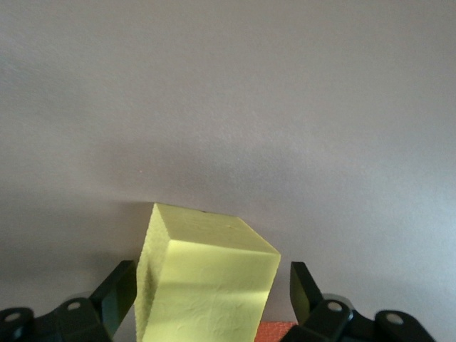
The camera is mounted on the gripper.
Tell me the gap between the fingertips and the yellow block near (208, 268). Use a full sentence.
Measured at the fingertips, my distance to the yellow block near (208, 268) is 0.038 m.

